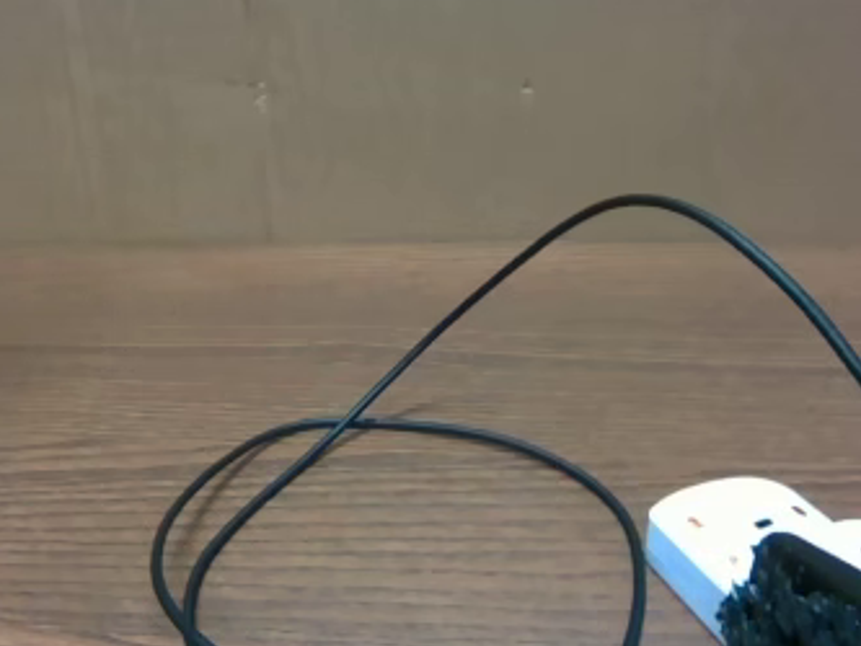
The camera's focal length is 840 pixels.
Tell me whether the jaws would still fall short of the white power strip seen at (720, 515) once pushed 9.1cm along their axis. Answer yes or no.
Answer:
yes
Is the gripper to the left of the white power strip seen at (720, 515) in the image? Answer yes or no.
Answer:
yes
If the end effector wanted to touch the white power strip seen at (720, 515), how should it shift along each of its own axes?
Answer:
right: 14.1cm; down: 14.5cm; forward: 17.6cm
